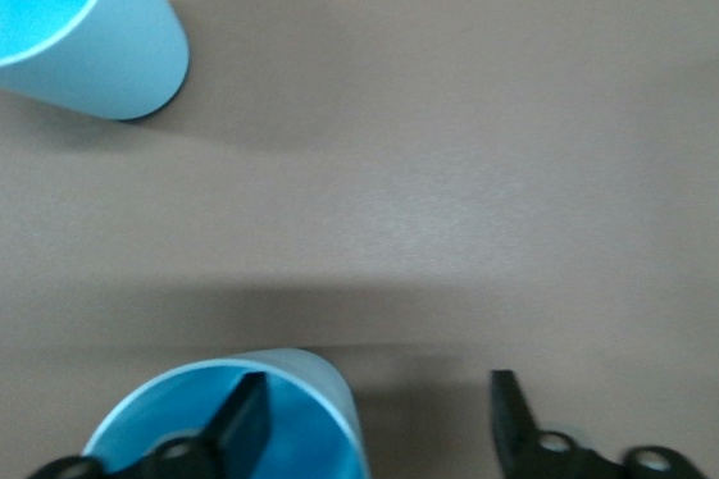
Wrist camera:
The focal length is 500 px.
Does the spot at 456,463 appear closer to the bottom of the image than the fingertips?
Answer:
yes
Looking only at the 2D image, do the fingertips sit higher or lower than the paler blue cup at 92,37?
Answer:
lower
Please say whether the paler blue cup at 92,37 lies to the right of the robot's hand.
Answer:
no
